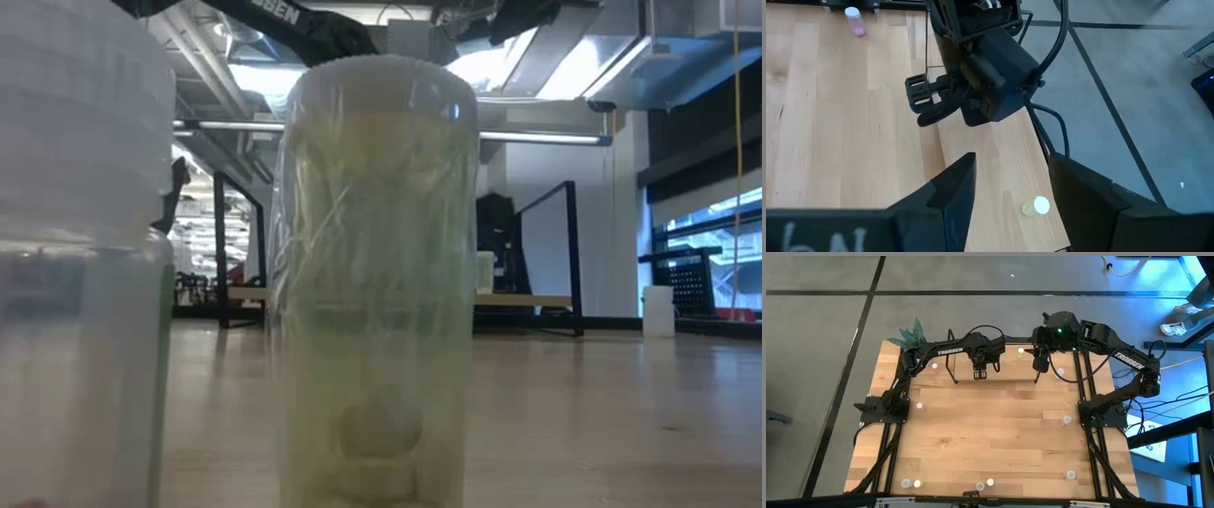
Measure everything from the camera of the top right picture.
Along the tool axis, the yellow-green bottle seen at column 1035, row 206 sits beyond the tool tip by eighteen centimetres.
Before approaching the yellow-green bottle seen at column 1035, row 206, the arm must first move six centimetres right and nineteen centimetres down.
